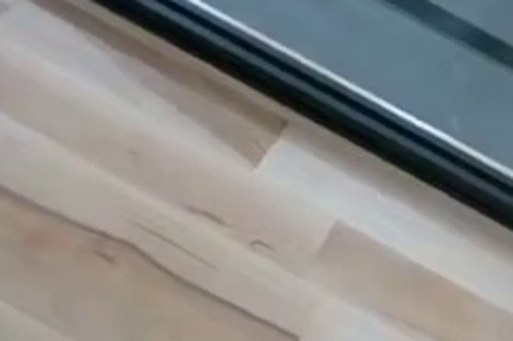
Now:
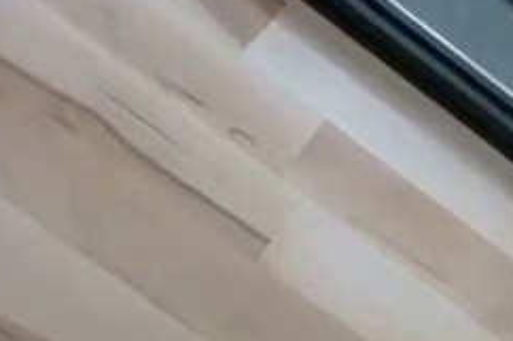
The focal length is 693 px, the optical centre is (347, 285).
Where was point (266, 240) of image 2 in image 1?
[296, 338]
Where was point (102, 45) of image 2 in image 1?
[132, 184]
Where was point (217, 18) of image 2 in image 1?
[229, 144]
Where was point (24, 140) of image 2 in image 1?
[73, 279]
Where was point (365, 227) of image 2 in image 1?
[386, 313]
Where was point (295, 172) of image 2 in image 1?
[316, 272]
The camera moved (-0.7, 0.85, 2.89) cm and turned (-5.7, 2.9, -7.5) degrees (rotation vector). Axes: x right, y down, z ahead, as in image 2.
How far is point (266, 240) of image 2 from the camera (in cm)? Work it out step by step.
Match in image 1: (296, 338)
Lens distortion: small
Corrected for the turn = (296, 338) rotated by (5.7, -2.9, 7.5) degrees = (259, 260)
Parallax in y = 260 - 240 = 20 px
Pixels from centre = 260 - 285 = -25 px
Depth = (focal length * move down - pixels from centre * move ahead) / parallax = (693 * 0.85 - (-25) * 2.89) / 20 = (589.05 - (-72.25)) / 20 = 661.3 / 20 = 33.1 cm
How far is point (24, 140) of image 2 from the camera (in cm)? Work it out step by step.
Match in image 1: (73, 279)
Lens distortion: small
Corrected for the turn = (73, 279) rotated by (5.7, -2.9, 7.5) degrees = (37, 170)
Parallax in y = 170 - 140 = 30 px
Pixels from centre = 170 - 285 = -115 px
Depth = (focal length * move down - pixels from centre * move ahead) / parallax = (693 * 0.85 - (-115) * 2.89) / 30 = (589.05 - (-332.35)) / 30 = 921.4 / 30 = 30.7 cm
